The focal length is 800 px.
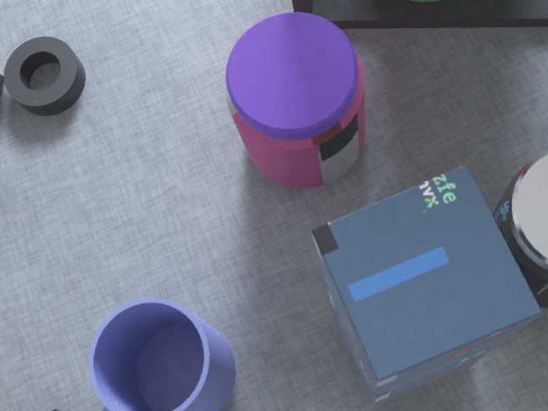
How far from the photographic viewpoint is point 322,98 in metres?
0.468

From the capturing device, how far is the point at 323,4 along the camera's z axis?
0.589 m

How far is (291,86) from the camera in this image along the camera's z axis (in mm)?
473

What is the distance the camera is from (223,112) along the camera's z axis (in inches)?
23.11

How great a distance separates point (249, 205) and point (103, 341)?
0.152m

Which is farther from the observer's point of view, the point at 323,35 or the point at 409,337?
the point at 323,35

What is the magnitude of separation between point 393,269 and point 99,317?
296 millimetres

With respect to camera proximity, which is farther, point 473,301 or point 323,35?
point 323,35

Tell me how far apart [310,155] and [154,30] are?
19.5cm

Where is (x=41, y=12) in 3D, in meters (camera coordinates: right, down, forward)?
(-0.184, -0.153, 0.630)

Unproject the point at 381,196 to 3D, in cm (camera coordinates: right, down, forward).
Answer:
(7.5, -0.6, 55.5)

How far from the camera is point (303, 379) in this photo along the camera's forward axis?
526 mm

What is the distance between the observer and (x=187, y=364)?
53.4 cm

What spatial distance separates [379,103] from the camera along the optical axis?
22.64 inches

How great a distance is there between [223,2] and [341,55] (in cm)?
17.2

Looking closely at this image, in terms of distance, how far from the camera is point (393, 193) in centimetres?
55.5

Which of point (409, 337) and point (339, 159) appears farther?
point (339, 159)
